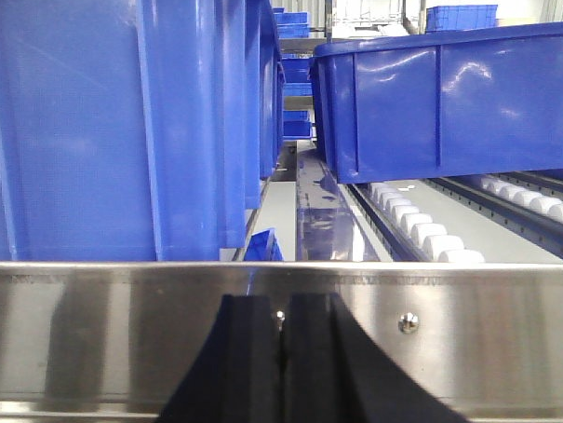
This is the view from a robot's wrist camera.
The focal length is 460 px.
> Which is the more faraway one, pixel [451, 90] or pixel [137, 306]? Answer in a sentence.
Comparing pixel [451, 90] with pixel [137, 306], the object at greater depth is pixel [451, 90].
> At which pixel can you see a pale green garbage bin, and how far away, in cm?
I don't see a pale green garbage bin.
